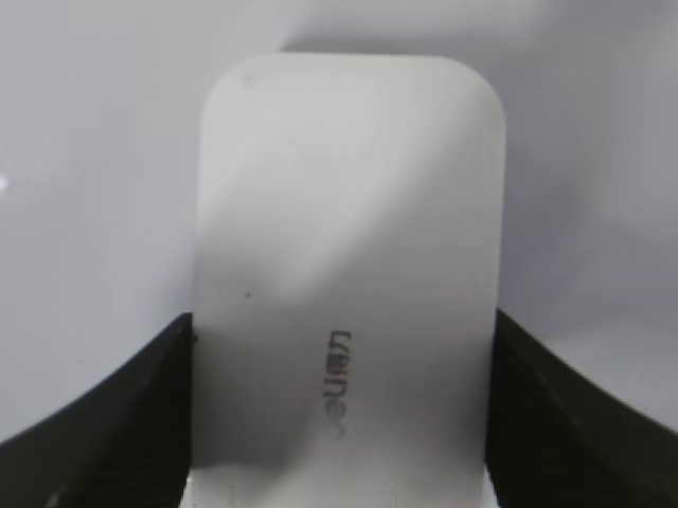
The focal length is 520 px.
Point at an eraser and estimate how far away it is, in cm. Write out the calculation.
Position in the image: (344, 243)
Edges: (195, 278), (496, 288)
Size in pixels = sqrt((496 - 195)^2 + (288 - 278)^2) = 301 px
Physical size ≈ 6.2 cm
Distance from the camera = focal length * physical size / size in pixels = 520 * 6.2 / 301 = 10.7 cm
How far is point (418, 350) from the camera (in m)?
0.106
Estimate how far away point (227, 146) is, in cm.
10.7
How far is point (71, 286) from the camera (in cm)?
14.6
